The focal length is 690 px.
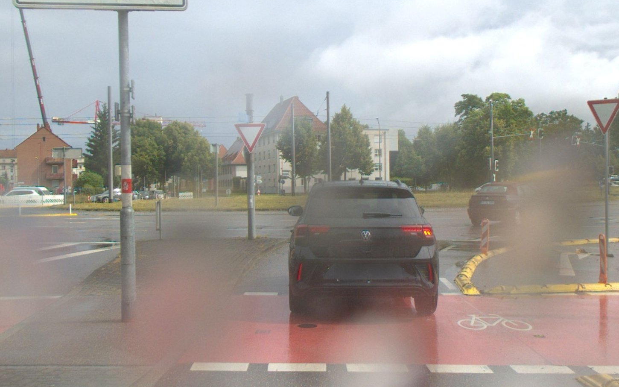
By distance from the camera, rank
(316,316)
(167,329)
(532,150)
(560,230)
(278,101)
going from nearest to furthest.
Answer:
(167,329) < (316,316) < (532,150) < (560,230) < (278,101)

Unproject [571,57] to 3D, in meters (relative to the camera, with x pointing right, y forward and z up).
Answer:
(5.64, 14.68, 2.78)

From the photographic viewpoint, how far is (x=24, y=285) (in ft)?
11.9

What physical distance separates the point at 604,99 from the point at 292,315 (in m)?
10.2

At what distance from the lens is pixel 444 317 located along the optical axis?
7.68m

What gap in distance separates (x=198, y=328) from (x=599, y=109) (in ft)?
36.4

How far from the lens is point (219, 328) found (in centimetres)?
738

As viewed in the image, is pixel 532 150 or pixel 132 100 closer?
pixel 132 100

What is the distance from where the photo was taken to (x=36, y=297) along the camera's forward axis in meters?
3.62

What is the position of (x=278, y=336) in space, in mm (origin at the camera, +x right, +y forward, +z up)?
(-330, 7486, -1471)

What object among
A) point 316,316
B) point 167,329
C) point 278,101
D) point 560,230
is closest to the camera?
point 167,329

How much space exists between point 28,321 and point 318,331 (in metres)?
4.34

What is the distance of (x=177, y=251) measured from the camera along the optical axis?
15.0 metres

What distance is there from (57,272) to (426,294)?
470 cm

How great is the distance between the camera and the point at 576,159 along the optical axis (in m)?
14.9

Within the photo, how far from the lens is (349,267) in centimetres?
757

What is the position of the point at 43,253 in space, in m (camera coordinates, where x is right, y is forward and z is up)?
(-1.40, 3.68, -0.30)

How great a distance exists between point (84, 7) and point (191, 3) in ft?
3.86

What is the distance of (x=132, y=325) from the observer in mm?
7576

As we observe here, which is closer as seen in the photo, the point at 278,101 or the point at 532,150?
the point at 532,150

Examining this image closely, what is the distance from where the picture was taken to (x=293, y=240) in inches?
299

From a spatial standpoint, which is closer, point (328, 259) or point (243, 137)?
point (328, 259)

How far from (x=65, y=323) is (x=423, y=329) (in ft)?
15.1
